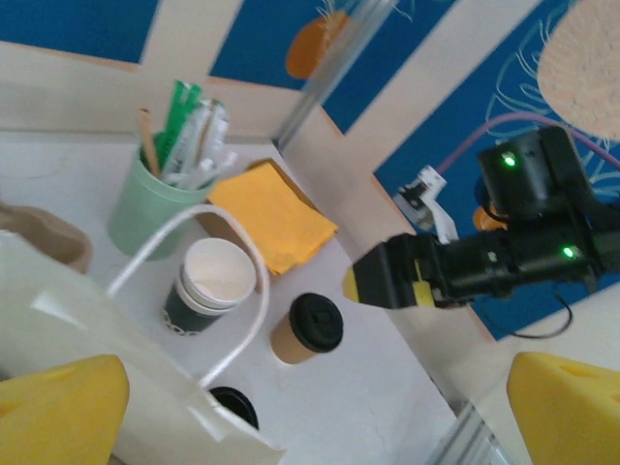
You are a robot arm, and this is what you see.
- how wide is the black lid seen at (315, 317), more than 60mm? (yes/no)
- Yes
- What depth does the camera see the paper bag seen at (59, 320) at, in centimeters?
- Around 25cm.
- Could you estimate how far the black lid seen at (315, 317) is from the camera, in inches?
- Somewhere near 20in.
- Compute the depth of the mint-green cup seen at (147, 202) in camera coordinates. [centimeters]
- 46cm.
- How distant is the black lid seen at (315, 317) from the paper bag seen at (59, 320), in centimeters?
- Around 33cm, point to point.
